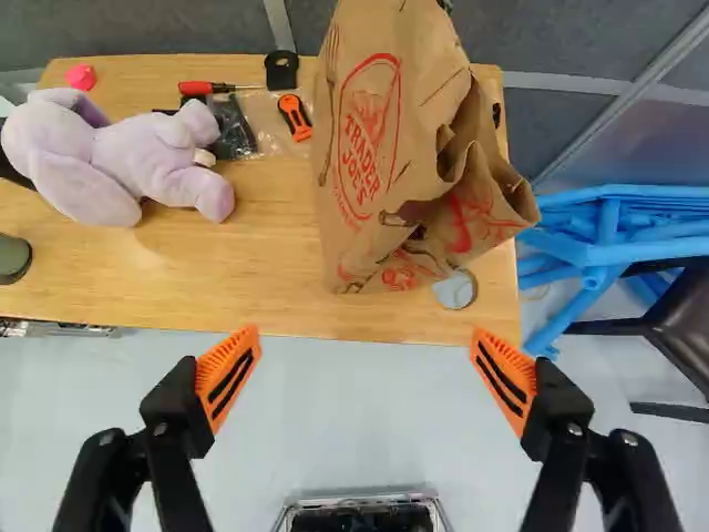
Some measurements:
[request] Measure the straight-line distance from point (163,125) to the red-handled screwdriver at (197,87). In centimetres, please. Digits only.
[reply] 21.1
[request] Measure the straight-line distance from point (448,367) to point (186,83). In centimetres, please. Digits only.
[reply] 121.8
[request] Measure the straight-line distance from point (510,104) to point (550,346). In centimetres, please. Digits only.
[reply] 92.1
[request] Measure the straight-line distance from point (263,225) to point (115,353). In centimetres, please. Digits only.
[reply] 117.8
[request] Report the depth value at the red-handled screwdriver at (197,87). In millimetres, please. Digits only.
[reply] 532
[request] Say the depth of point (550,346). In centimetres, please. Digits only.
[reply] 108.1
